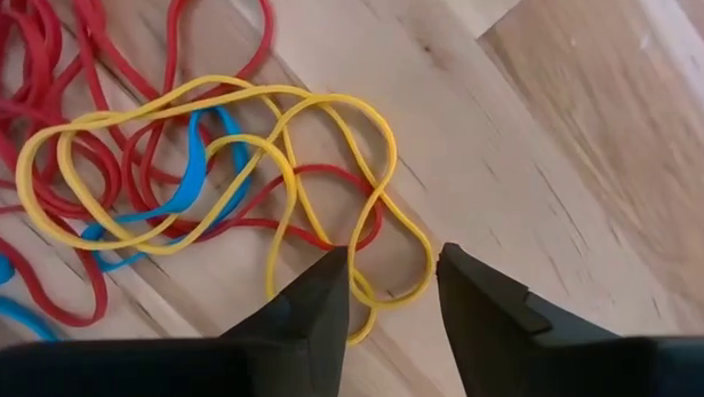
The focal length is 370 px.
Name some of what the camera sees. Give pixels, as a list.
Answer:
- yellow band [384,208]

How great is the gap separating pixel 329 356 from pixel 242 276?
0.062 m

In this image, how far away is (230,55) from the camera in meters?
0.109

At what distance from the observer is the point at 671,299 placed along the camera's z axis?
0.112 metres

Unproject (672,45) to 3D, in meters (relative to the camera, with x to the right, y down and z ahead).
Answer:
(0.085, -0.041, 0.095)

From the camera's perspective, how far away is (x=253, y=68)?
108 mm

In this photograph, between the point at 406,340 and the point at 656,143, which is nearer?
the point at 656,143

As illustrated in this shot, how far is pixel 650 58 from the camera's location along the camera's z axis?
96mm

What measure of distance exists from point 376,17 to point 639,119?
7.9 cm

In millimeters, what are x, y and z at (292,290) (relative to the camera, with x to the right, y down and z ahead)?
(-12, 19, 76)

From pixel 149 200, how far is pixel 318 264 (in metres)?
0.066

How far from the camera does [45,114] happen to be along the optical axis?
0.373 feet

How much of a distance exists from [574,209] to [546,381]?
7.1cm

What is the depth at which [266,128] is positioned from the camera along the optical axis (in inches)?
4.44

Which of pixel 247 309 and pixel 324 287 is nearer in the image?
pixel 324 287

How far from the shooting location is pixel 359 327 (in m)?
0.127

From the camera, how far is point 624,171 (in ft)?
0.342
